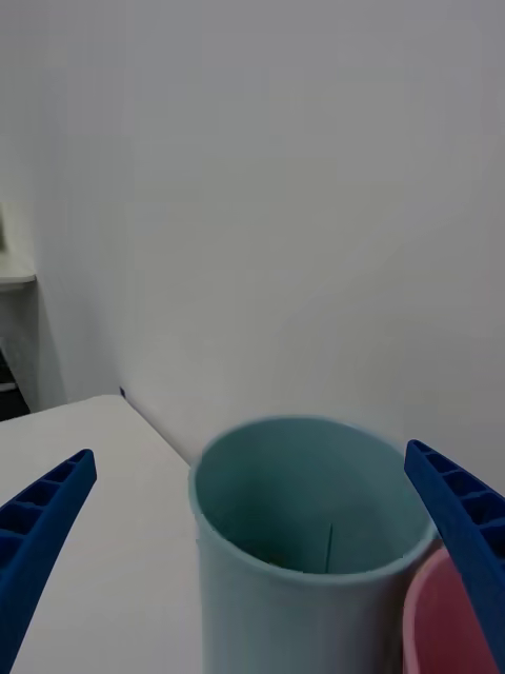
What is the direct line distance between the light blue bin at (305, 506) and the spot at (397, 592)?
approx. 0.162 meters

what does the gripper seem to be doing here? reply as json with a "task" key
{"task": "reaching toward an open round container"}

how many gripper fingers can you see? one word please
two

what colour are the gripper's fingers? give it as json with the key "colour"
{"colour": "dark blue"}

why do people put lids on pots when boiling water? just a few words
to heat it faster

